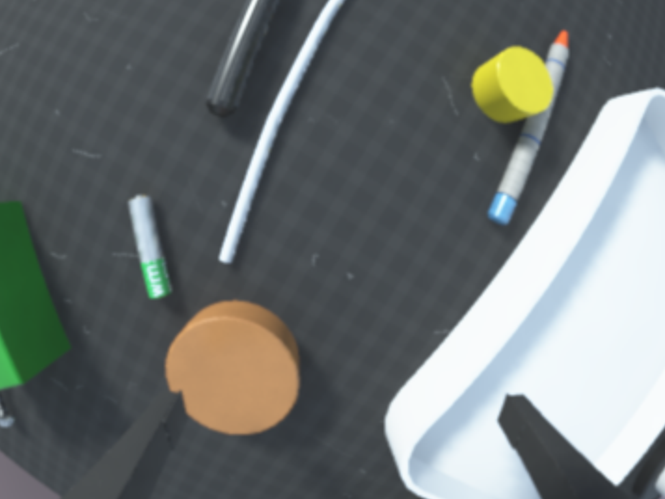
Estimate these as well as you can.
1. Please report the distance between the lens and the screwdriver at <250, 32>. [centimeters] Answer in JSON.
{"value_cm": 12.5}
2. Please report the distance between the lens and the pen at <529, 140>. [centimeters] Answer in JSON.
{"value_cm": 14.6}
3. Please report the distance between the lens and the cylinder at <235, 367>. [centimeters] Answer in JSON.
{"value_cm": 13.5}
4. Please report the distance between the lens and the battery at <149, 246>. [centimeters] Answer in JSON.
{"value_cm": 13.8}
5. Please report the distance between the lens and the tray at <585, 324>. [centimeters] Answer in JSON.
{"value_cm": 17.3}
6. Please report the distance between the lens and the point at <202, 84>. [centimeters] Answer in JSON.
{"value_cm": 13.9}
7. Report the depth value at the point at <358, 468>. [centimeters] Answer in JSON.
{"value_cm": 17.5}
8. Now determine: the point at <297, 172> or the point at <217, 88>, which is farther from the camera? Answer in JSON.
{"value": "point at <297, 172>"}
